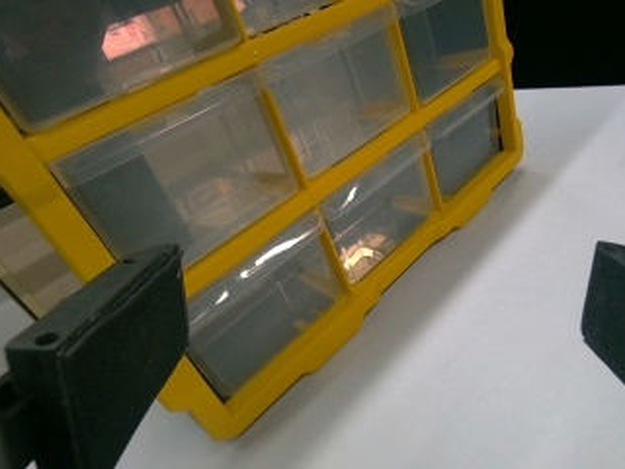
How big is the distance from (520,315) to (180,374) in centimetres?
22.4

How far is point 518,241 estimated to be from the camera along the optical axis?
13.67 inches

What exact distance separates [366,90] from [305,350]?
0.189 metres

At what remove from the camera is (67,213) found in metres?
0.195

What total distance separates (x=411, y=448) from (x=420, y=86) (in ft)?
0.852

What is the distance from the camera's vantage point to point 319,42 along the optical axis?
0.861 ft

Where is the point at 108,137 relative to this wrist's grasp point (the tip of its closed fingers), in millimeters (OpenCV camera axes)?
(-111, -52, 89)

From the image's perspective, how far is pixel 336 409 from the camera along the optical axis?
27.8cm

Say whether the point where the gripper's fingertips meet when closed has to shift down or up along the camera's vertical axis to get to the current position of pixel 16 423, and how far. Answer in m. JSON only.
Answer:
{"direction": "down", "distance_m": 0.017}

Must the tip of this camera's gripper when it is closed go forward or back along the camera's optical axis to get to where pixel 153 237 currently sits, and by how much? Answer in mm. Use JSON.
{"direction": "forward", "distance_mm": 118}

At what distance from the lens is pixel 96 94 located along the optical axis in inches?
7.86

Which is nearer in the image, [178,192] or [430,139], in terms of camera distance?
[178,192]

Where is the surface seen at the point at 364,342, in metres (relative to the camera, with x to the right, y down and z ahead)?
(0.039, 0.082, 0.317)

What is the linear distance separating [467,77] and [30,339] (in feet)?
1.257

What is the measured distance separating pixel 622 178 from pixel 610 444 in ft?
0.858

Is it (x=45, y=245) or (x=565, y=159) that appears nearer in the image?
(x=565, y=159)

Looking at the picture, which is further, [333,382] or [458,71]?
[458,71]

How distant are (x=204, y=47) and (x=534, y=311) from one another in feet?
0.870

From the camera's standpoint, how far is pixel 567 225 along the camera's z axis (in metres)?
0.342

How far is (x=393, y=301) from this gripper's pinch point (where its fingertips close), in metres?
0.238

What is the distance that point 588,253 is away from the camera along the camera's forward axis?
0.308 metres

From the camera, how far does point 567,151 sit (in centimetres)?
43.3

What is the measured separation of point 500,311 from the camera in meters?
0.295

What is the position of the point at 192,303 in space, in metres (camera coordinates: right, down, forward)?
(-0.068, 0.039, 0.246)

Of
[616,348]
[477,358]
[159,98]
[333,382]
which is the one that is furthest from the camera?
[333,382]

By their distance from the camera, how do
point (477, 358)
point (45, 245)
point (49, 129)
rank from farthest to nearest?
point (45, 245) → point (477, 358) → point (49, 129)

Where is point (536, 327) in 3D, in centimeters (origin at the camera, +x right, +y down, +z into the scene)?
(15.0, 6.2, 27.3)
